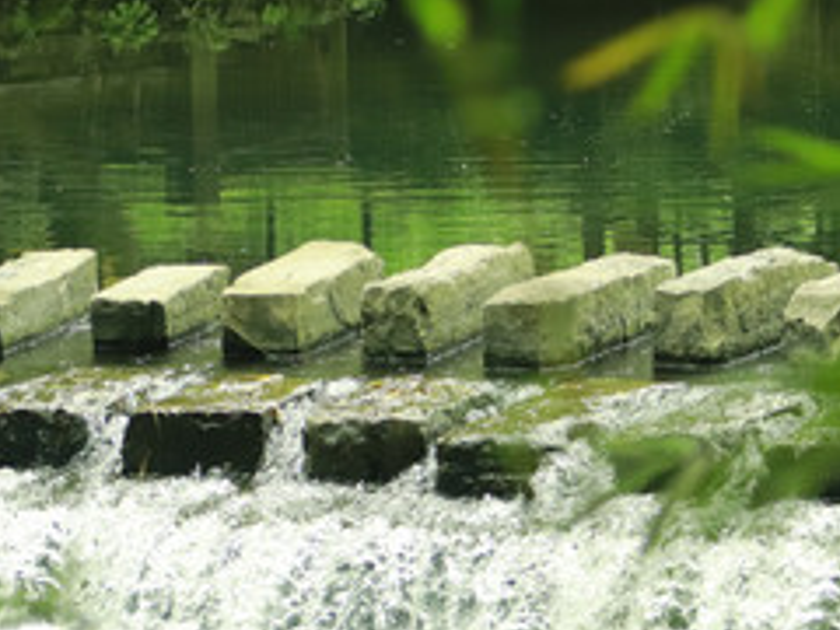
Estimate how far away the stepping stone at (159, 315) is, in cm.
1532.8
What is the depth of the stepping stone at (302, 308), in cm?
1507.8
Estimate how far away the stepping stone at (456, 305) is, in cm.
1489.1
